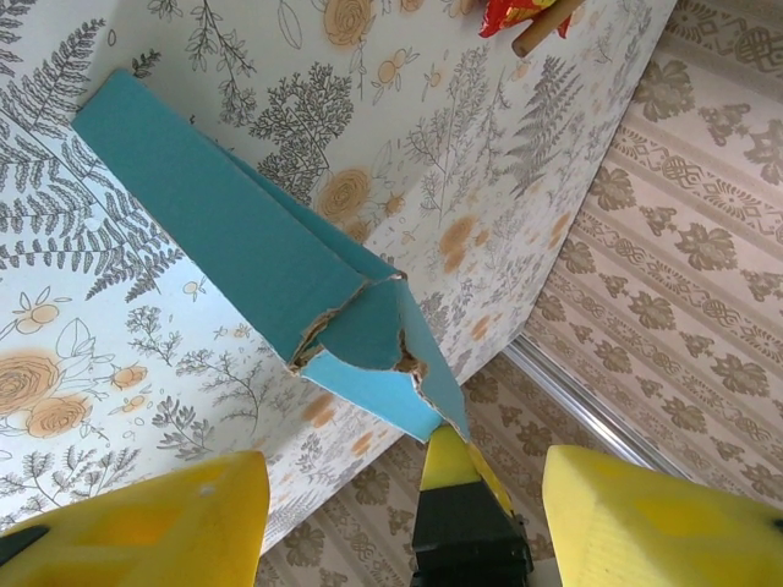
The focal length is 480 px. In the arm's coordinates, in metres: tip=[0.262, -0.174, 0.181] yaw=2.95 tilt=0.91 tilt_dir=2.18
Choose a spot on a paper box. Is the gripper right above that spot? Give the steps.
Paper box: at (335, 311)
Spot straight below the gripper: (60, 88)
Error right in the picture: about 0.015 m
Error up in the picture: about -0.007 m
Picture right, in the arm's axes = (cos(yaw), sin(yaw)) = (cos(2.95), sin(2.95)) = (-0.982, 0.190)
Picture up, in the arm's axes = (-sin(yaw), cos(yaw)) = (-0.190, -0.982)
Move = error right * picture right + error up * picture up = 0.015 * (-0.982, 0.190) + (-0.007) * (-0.190, -0.982) = (-0.013, 0.010) m
Goal = tip + move = (0.262, -0.174) + (-0.013, 0.010) = (0.249, -0.164) m
Length of the move = sqrt((-0.013)^2 + 0.010^2) = 0.016 m
Lined up (within 0.02 m)? 0.016 < 0.02, so yes
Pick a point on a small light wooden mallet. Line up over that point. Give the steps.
Small light wooden mallet: at (551, 18)
Spot straight below the gripper: (60, 88)
Error right in the picture: about 0.250 m
Error up in the picture: about -0.064 m, ignoring height (the point only appears above the landing spot because of the viewpoint)
Picture right, in the arm's axes = (cos(yaw), sin(yaw)) = (cos(2.95), sin(2.95)) = (-0.982, 0.190)
Picture up, in the arm's axes = (-sin(yaw), cos(yaw)) = (-0.190, -0.982)
Move = error right * picture right + error up * picture up = 0.250 * (-0.982, 0.190) + (-0.064) * (-0.190, -0.982) = (-0.233, 0.110) m
Goal = tip + move = (0.262, -0.174) + (-0.233, 0.110) = (0.029, -0.064) m
Length of the move = sqrt((-0.233)^2 + 0.110^2) = 0.258 m
Lined up before the move (within 0.02 m)? 0.258 >= 0.02, so no
